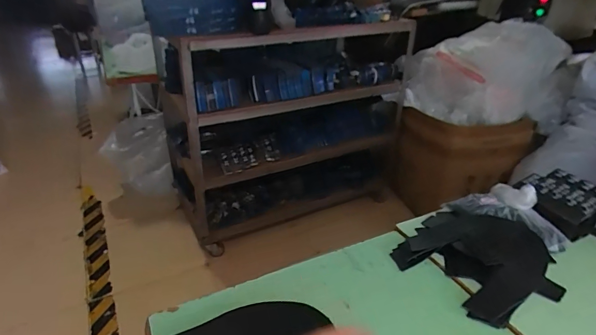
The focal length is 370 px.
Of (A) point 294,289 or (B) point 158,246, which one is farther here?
(B) point 158,246

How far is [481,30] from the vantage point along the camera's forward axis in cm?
197.5

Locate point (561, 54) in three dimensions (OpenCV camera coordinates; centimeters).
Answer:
(118.4, -51.1, 168.4)

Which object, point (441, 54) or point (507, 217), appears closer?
point (507, 217)

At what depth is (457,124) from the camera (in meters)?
1.76

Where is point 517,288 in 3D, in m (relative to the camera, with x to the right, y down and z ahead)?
(0.387, 0.214, 0.661)

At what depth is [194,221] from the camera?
1.75 metres

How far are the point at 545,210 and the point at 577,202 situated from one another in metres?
0.07

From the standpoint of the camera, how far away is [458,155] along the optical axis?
1879 millimetres

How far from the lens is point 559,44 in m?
1.65

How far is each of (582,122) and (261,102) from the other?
57.82 inches

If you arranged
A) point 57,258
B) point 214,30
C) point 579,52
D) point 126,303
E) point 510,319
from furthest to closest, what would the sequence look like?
point 579,52
point 57,258
point 126,303
point 214,30
point 510,319

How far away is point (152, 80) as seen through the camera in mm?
1865

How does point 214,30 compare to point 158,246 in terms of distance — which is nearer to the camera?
point 214,30

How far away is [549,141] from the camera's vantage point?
1723 mm

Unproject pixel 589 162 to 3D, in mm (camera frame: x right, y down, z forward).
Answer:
(1251, -23, 1608)

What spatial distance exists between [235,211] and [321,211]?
1.669 ft

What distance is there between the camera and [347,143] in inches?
71.75

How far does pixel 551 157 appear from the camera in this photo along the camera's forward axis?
1631mm

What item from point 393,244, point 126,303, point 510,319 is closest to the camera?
point 510,319

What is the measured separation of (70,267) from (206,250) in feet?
2.01

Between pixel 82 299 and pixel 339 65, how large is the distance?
1.58m

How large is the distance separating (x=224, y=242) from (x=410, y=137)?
107.3cm
